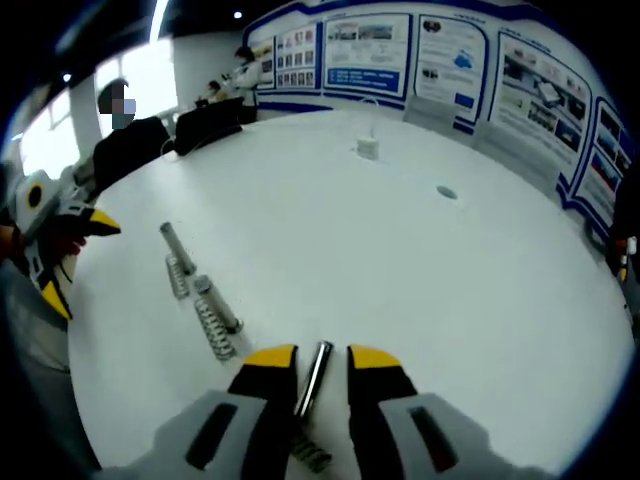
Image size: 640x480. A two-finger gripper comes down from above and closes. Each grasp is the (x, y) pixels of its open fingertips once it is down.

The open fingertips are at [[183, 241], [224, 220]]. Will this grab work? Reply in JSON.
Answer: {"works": false, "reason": "finger_hits_object"}

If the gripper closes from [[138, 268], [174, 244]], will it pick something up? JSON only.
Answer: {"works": false, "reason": "finger_hits_object"}

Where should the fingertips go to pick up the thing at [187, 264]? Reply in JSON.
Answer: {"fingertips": [[163, 260], [193, 244]]}

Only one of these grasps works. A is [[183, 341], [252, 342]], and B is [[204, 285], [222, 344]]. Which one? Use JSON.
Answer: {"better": "B", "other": "misses"}

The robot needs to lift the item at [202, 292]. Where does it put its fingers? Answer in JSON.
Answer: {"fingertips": [[197, 332], [234, 282]]}

